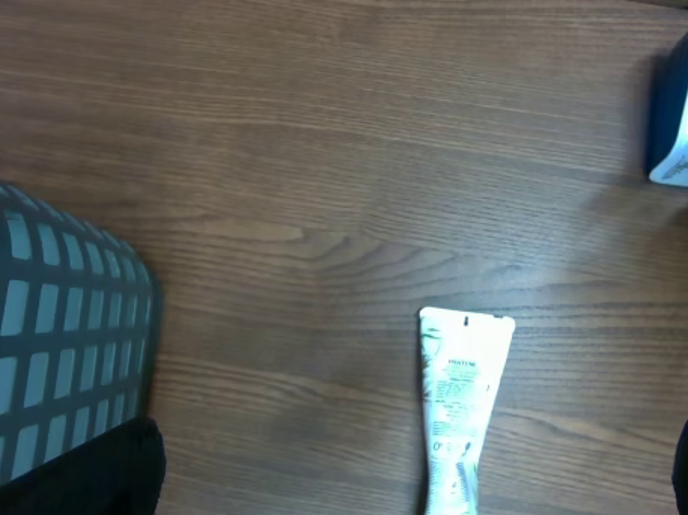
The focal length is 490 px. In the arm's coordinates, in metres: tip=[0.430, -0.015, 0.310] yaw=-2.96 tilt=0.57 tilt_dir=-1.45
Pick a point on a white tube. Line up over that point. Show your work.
White tube: at (464, 338)
Where the gripper would land: (396, 355)
Gap right in the image ≈ 0.054 m
Gap up in the image ≈ 0.015 m
Image right, in the arm's axes = (cos(yaw), sin(yaw)) = (cos(-2.96), sin(-2.96)) = (-0.984, -0.181)
Image up, in the arm's axes = (-sin(yaw), cos(yaw)) = (0.181, -0.984)
Move = gap right · image right + gap up · image up = 0.054 · (-0.984, -0.181) + 0.015 · (0.181, -0.984) = (-0.050, -0.025) m
Goal = tip + move = (0.430, -0.015) + (-0.050, -0.025) = (0.380, -0.040) m
Length of the move = √((-0.050)² + (-0.025)²) = 0.056 m
Lined up already (within 0.02 m)? 0.056 ≥ 0.02, so no
